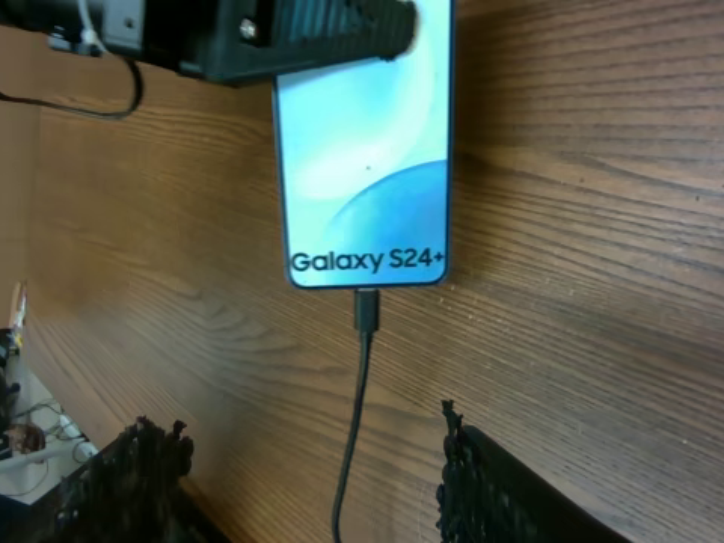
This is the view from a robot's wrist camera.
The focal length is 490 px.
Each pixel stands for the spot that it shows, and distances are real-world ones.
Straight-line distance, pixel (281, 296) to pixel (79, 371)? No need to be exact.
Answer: 407 mm
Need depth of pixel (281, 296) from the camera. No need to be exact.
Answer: 385 mm
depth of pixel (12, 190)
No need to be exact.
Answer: 695 mm
